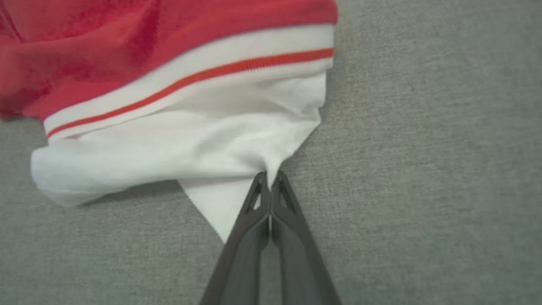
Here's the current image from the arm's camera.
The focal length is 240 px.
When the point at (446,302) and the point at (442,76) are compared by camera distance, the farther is the point at (442,76).
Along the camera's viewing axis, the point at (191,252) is 10 centimeters out.
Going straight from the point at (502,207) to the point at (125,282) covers 16 centimeters.
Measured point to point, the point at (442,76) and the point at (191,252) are 14 centimeters apart.
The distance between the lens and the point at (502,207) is 9 centimeters.
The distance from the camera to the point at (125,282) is 11 centimeters.
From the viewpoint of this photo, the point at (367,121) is 11 centimeters away.
